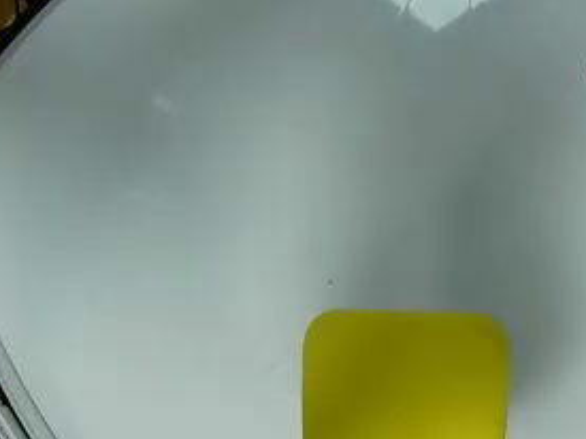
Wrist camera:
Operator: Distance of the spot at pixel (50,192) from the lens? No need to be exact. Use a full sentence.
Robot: Looking through the camera, the spot at pixel (50,192) is about 9 inches away.
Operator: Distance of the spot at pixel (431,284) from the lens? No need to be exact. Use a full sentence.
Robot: Looking through the camera, the spot at pixel (431,284) is about 7 inches away.
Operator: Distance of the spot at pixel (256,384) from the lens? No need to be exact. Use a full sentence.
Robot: Looking through the camera, the spot at pixel (256,384) is about 7 inches away.
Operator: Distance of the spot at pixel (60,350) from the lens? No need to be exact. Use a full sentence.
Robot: Looking through the camera, the spot at pixel (60,350) is about 8 inches away.
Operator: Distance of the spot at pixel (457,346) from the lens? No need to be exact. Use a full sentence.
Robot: Looking through the camera, the spot at pixel (457,346) is about 3 inches away.
